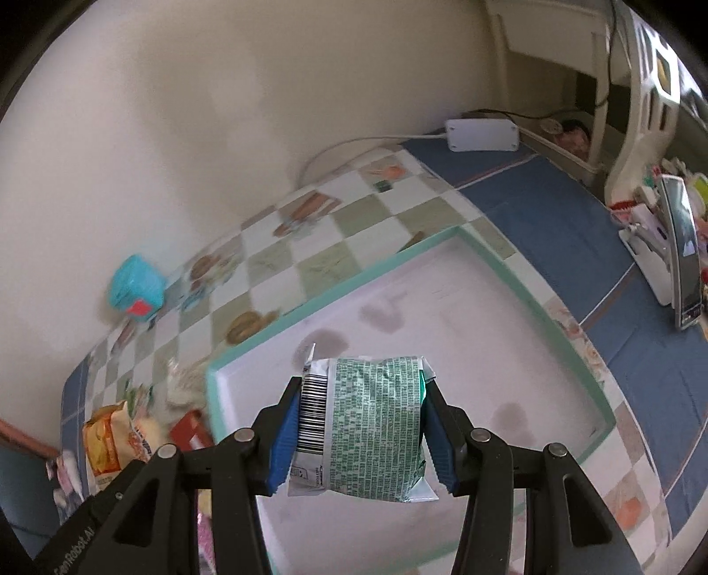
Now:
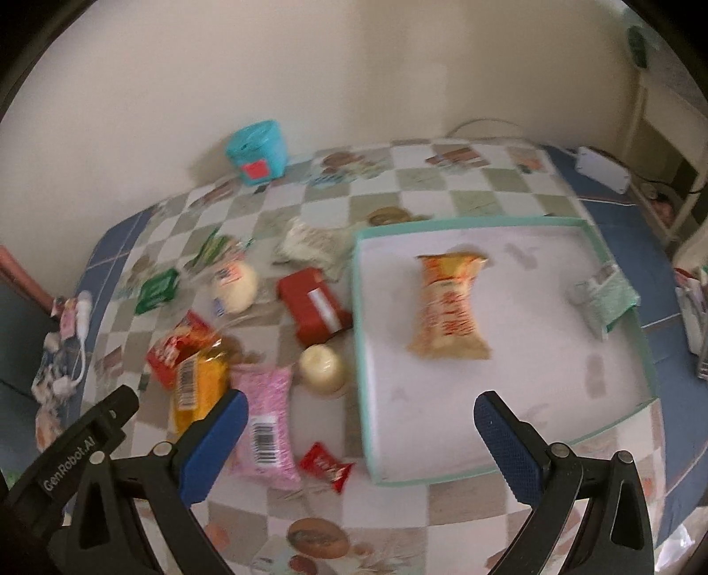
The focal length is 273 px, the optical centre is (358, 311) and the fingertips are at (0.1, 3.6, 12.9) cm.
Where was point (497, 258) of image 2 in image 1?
[351, 336]
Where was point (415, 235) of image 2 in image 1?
[257, 349]
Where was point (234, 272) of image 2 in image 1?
[140, 433]
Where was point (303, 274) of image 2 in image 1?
[183, 423]
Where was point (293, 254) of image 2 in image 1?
[175, 401]
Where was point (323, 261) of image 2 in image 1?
[197, 401]
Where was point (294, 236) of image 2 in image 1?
[172, 381]
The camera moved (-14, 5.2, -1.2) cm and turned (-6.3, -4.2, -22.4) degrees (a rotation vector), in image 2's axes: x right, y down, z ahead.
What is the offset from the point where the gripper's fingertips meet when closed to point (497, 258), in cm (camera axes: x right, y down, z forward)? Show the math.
Match in image 1: (351, 336)
Lens distortion: too large to triangulate
Estimated depth ≈ 26.2 cm
Right of the camera ≈ 14.8 cm
Down from the camera ≈ -5.7 cm
Offset = (right, down, depth) - fingertips = (14.8, -5.7, 26.2) - (0.1, 3.6, 12.9) = (14.7, -9.3, 13.3) cm
Between the fingers? no
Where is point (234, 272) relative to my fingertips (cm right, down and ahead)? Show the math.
Match in image 1: (140, 433)
Lens distortion: too large to triangulate
Estimated depth ≈ 25.6 cm
Right of the camera ≈ -12.6 cm
Down from the camera ≈ -4.0 cm
Offset = (right, down, depth) - fingertips = (-12.6, -4.0, 25.6) - (0.1, 3.6, 12.9) = (-12.7, -7.6, 12.7) cm
Between the fingers? no
